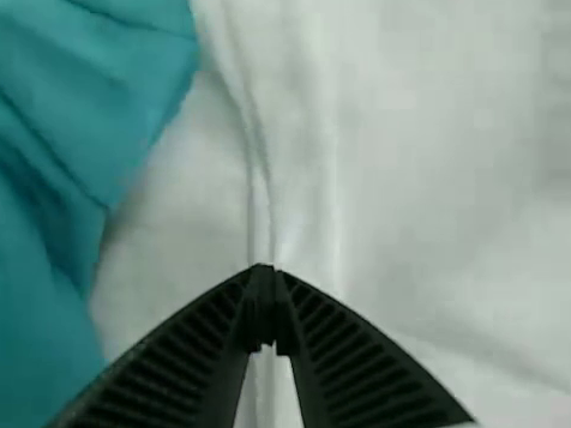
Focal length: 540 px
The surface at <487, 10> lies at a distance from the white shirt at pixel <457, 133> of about 3 centimetres.
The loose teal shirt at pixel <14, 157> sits 12 centimetres from the camera.
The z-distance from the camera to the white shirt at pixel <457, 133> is 14 centimetres.
